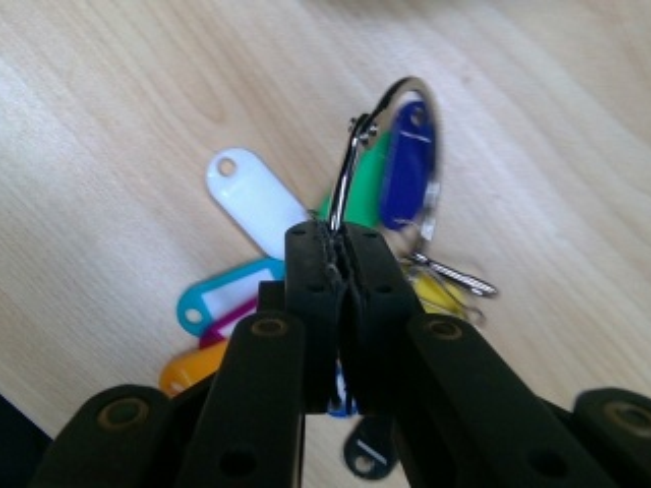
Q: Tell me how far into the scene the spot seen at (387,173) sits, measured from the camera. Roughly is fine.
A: About 0.16 m from the camera.
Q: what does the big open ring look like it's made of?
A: it looks like it's made of shiny metal.
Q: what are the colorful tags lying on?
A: a light wood-look surface
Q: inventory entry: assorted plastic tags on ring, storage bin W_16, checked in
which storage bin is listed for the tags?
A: bin W_16
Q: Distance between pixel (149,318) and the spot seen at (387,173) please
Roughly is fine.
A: ~0.11 m
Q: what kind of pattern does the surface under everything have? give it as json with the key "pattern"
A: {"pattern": "wood grain"}
